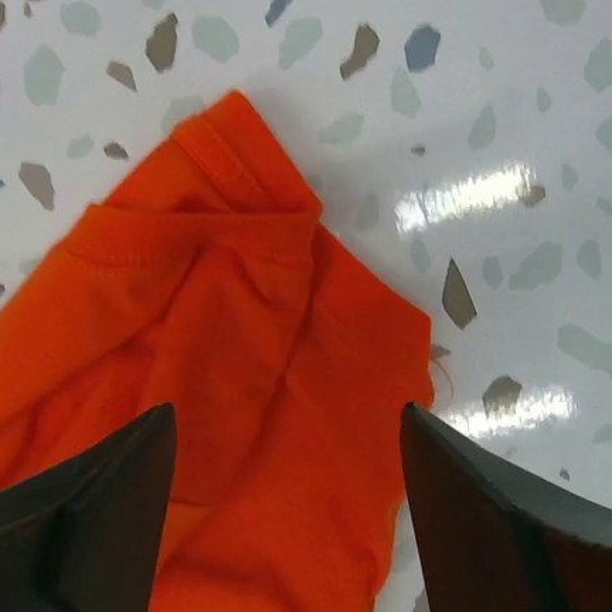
does the orange cloth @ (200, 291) fall within 2 inches of gripper tips
Write 1 for yes and 0 for no.
Answer: 0
